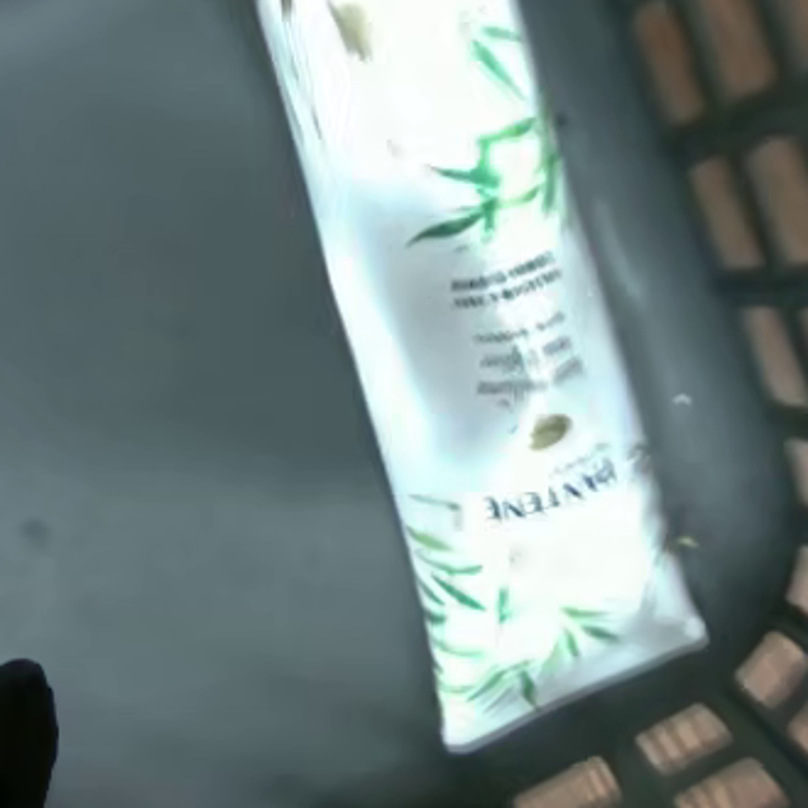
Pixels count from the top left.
To face the pantene tube at (x=493, y=351) head-on, the hand should translate 0.013 m to the right and 0.016 m up.
In the gripper's forward direction, the gap from the tips to the pantene tube at (x=493, y=351) measures 0.079 m.
